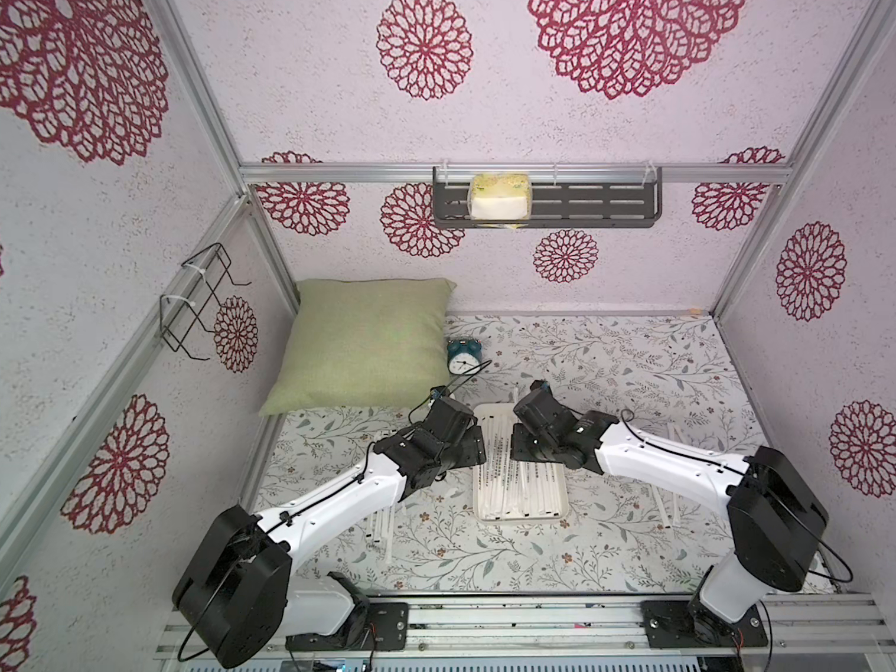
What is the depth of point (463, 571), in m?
0.816
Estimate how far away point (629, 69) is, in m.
0.821
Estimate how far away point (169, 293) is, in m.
0.755
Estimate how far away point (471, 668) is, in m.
0.722
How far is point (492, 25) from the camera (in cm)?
76.4
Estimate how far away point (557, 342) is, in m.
1.180
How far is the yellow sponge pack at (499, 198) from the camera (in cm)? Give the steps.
Real span ≈ 10.9 cm
Opposite edges: (499, 172), (499, 224)
Span in pixels = 224 − 172 = 52 px
Focal length ≈ 440 px
Distance = focal length × real span ÷ span in pixels = 440 × 10.9 ÷ 52 = 92.2 cm
